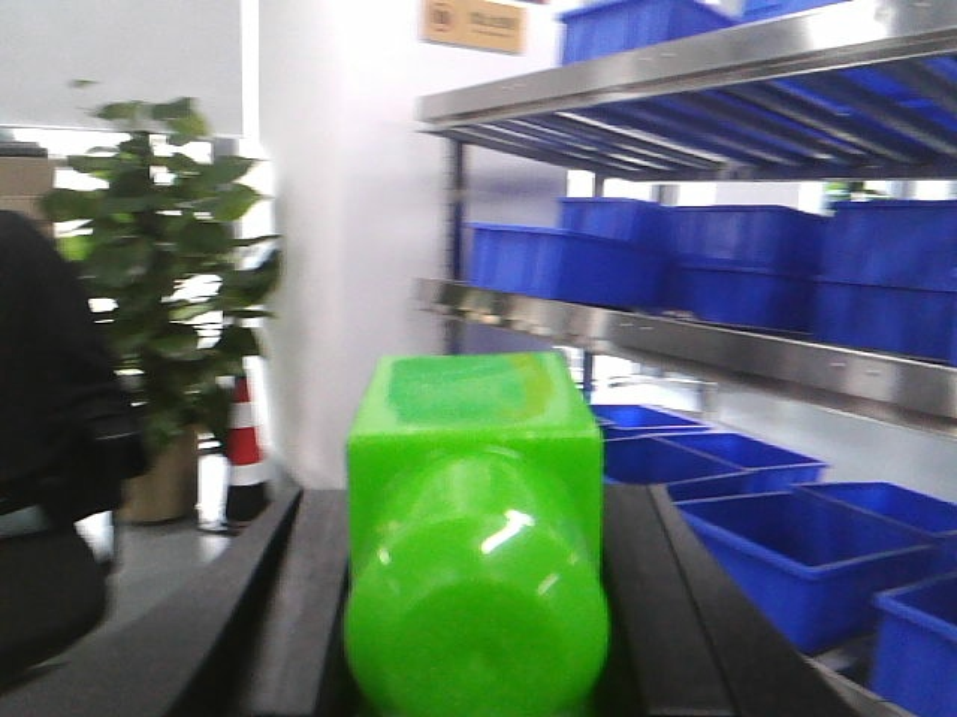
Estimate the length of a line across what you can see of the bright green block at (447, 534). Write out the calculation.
Real size ~ 3.0 cm
Opposite edges: (350, 534), (601, 534)
Size in the image = 601 - 350 = 251 px
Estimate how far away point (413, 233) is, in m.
2.73
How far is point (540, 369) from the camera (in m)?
0.11
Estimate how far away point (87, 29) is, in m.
3.48
